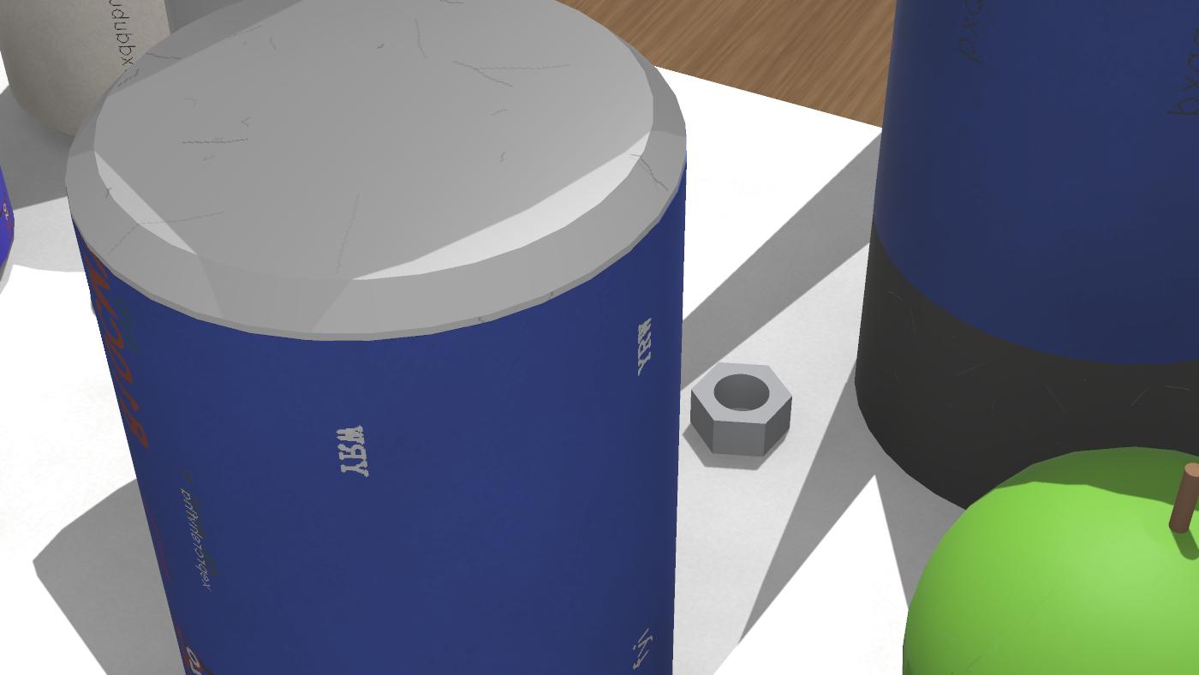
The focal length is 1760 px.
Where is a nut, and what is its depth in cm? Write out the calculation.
Pixel: (743, 394)
Edges: (738, 454), (743, 364)
Size in the image = sqrt((743 - 738)^2 + (454 - 364)^2) = 90 px
Actual size: about 1.8 cm
Distance from the camera = focal length * actual size / size in the image = 1760 * 1.8 / 90 = 35.2 cm
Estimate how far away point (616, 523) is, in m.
0.22
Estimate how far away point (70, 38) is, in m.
0.38
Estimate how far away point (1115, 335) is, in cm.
27.6
